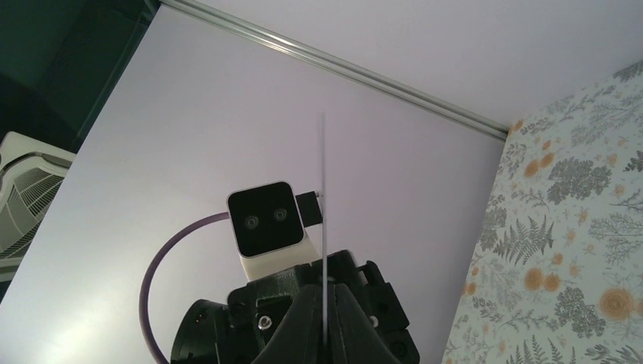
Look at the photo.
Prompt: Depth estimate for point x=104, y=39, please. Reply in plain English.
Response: Somewhere near 2077 millimeters.

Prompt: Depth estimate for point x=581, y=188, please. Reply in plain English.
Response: I'd estimate 529 millimeters.

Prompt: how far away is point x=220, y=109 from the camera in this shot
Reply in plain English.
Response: Estimated at 779 millimeters.

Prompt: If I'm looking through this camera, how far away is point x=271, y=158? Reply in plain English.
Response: 776 millimeters from the camera.

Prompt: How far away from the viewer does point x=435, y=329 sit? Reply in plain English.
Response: Maybe 759 millimeters.

